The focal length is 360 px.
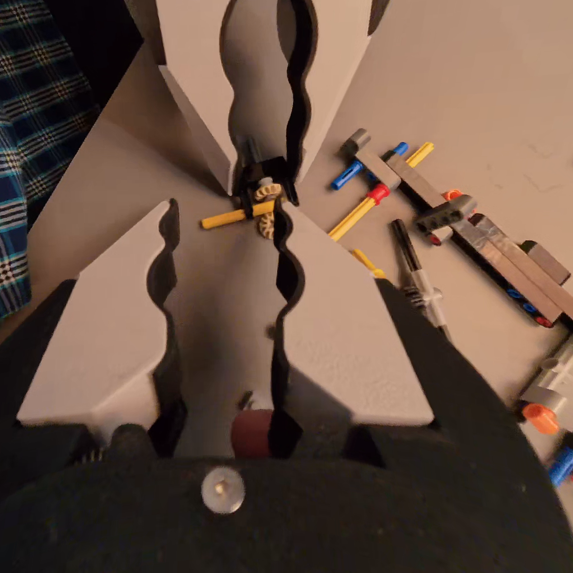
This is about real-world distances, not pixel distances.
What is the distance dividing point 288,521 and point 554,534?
3.6cm

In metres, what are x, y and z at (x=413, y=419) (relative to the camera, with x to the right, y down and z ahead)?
(0.020, 0.022, 0.070)

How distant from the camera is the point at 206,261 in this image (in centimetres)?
15.9

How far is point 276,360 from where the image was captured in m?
0.08

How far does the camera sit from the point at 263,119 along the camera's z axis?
169 millimetres

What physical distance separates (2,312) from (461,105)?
22.7 centimetres

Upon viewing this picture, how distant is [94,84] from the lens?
0.19 metres

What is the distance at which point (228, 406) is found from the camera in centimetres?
15.8

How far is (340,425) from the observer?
71 mm

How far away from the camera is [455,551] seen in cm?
5.3

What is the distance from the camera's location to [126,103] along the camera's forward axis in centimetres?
15.6

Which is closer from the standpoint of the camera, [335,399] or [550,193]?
[335,399]

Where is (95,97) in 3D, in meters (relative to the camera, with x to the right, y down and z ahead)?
(-0.117, -0.115, 0.191)

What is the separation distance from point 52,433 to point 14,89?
0.630 ft

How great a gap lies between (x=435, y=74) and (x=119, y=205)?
172 mm

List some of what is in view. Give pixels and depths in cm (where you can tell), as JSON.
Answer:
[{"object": "yellow axle", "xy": [223, 219], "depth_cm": 15.7}, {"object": "outer tan gear", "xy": [265, 222]}]
